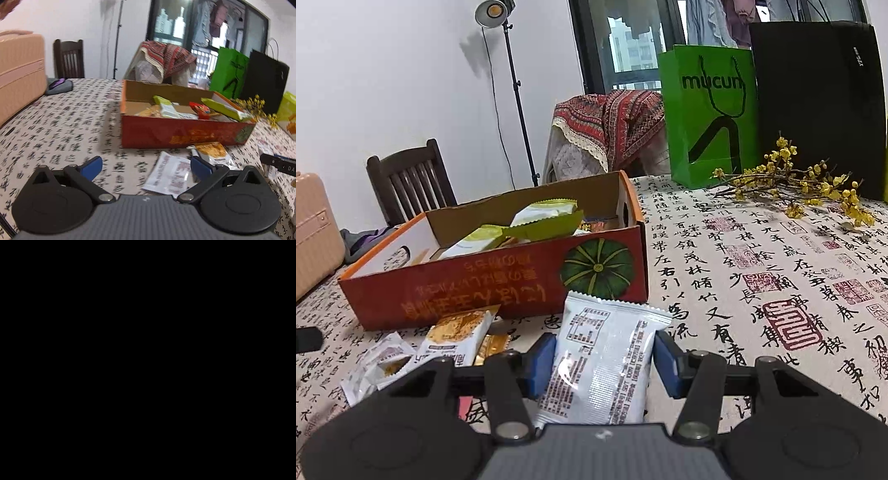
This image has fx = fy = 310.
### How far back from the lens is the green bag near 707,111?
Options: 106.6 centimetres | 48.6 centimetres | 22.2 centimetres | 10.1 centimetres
48.6 centimetres

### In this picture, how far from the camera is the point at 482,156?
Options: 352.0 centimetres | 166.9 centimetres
166.9 centimetres

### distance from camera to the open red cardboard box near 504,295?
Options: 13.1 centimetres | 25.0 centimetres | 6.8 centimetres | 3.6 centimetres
25.0 centimetres

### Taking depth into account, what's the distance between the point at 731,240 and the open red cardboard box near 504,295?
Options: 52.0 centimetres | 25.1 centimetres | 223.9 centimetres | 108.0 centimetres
25.1 centimetres

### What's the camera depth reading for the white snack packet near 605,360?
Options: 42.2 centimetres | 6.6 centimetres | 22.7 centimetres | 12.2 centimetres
12.2 centimetres

